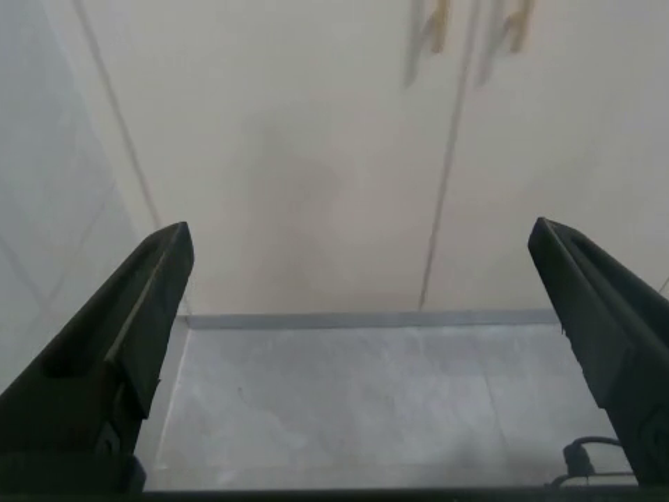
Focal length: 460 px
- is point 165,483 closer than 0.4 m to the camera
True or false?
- false
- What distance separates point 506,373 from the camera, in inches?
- 31.5 in, roughly.
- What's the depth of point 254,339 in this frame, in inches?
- Its depth is about 32.7 in.
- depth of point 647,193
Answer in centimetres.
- Looks like 61.6 cm.
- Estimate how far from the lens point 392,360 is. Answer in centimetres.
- Depth: 81.0 cm.
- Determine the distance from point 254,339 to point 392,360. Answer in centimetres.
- ~25.4 cm
